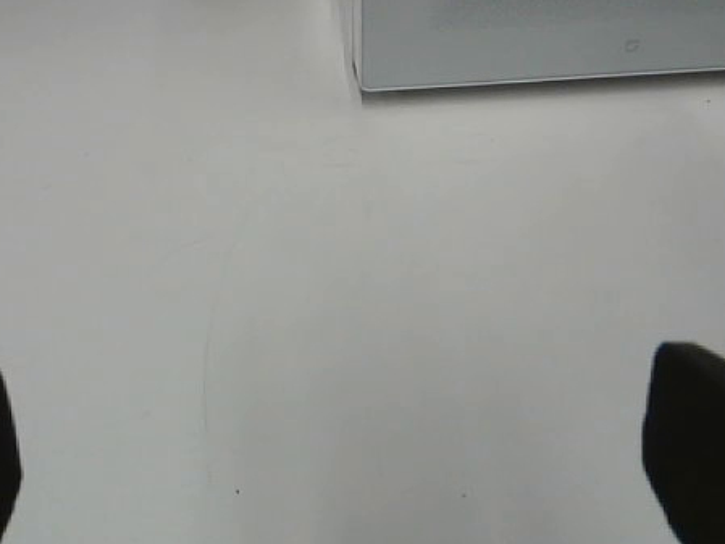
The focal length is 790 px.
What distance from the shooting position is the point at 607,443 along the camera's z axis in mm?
388

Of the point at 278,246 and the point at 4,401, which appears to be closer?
the point at 4,401

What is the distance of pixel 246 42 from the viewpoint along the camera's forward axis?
0.580 metres

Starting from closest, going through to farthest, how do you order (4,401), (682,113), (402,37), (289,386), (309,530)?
(4,401) < (309,530) < (289,386) < (402,37) < (682,113)

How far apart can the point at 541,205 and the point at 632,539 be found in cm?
19.6

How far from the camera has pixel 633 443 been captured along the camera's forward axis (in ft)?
1.273

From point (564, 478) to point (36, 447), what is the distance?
0.817 feet

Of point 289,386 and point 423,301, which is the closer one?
point 289,386

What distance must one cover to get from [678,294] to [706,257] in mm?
33

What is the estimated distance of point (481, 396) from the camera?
1.321ft

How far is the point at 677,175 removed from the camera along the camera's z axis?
0.494 m

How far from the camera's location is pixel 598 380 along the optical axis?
0.408 meters

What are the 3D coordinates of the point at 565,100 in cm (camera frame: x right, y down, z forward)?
(13.6, -11.5, 53.6)

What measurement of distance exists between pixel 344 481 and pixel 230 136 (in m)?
0.248

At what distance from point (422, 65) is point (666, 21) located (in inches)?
5.95

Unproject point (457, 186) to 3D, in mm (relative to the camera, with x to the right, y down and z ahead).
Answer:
(59, -53, 490)

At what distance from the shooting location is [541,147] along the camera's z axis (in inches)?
20.06

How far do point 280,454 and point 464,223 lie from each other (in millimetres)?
176

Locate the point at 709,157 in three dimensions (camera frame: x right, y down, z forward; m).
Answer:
(0.215, -0.071, 0.502)

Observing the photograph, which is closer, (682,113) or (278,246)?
(278,246)

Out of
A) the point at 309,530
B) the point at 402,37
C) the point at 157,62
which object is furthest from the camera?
the point at 157,62

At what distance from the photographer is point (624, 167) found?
0.498 m

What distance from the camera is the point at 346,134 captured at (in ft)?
1.702
